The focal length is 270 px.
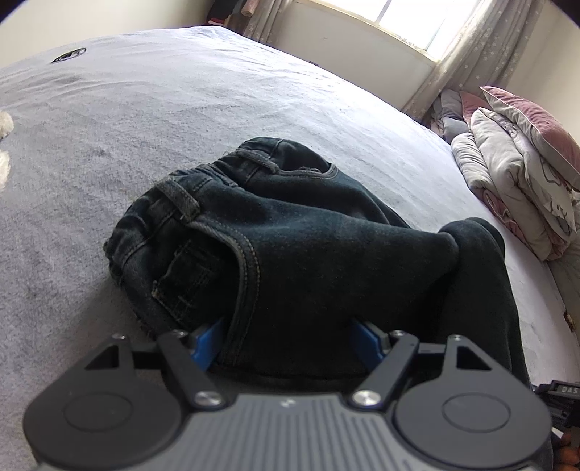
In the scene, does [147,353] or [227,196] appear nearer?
[147,353]

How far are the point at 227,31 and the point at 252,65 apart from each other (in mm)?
735

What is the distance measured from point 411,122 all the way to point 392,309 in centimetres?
127.0

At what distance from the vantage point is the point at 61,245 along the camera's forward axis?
6.05 inches

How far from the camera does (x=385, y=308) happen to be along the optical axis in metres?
0.155

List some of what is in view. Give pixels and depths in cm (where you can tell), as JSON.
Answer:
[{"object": "grey bed", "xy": [224, 109], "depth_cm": 38.8}, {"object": "pink pillow", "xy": [536, 123]}]

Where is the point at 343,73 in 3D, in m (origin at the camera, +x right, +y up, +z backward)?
(0.480, 1.583, -1.933)

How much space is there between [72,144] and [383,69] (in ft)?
7.906

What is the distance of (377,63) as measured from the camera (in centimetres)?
178.8

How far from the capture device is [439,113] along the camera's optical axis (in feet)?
5.556

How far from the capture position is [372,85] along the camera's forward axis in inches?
76.03

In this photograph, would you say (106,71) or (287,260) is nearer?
(287,260)

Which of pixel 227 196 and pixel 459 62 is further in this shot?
pixel 459 62

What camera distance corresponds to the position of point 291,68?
86.5 cm

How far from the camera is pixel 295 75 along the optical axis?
787 mm

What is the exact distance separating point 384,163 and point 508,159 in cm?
54.5

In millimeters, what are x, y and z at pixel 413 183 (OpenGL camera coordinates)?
(261, 150, -505)

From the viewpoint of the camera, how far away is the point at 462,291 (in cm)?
15.6
